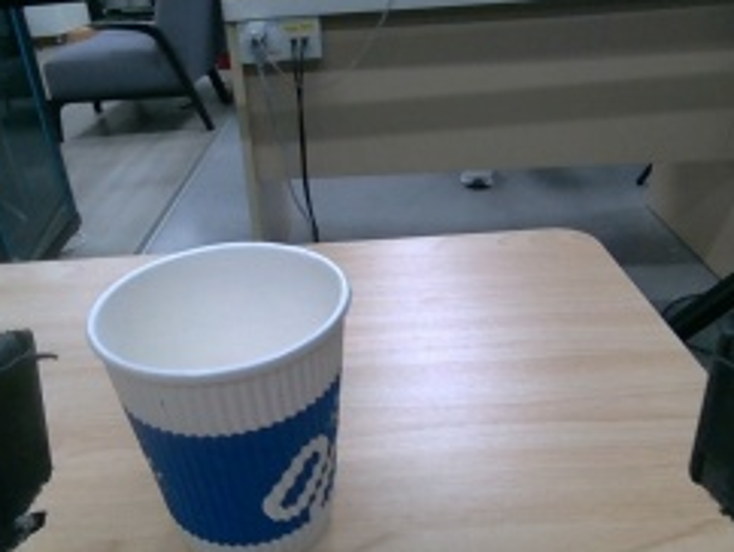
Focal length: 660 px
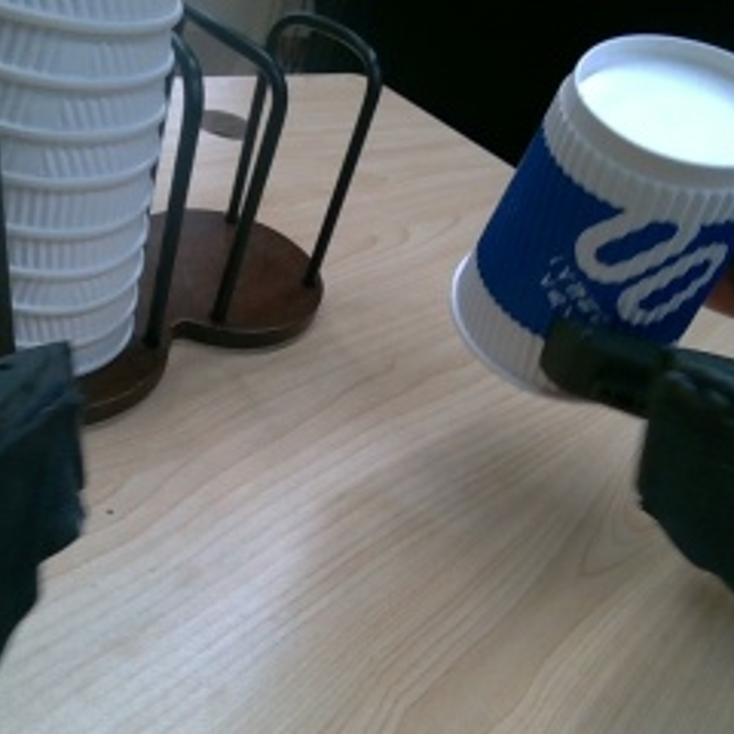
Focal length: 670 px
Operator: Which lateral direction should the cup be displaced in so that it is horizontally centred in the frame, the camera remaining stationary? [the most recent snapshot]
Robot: left
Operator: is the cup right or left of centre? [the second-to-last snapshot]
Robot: left
